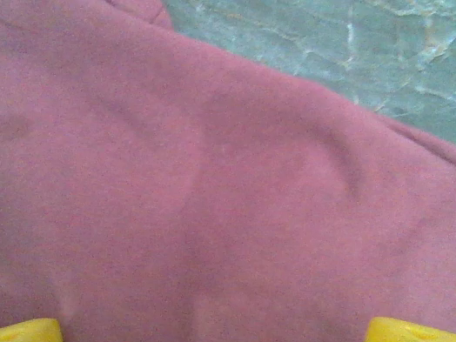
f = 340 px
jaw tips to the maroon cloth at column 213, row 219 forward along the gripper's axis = 3.4 cm
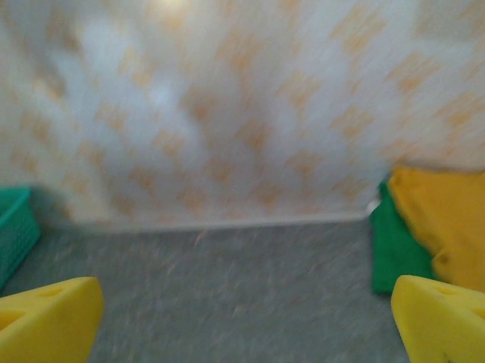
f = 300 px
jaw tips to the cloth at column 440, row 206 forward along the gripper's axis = 25.8 cm
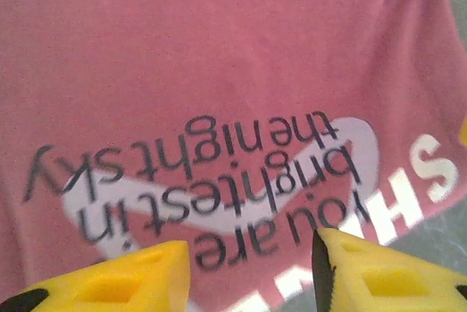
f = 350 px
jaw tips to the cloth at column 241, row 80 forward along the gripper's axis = 9.3 cm
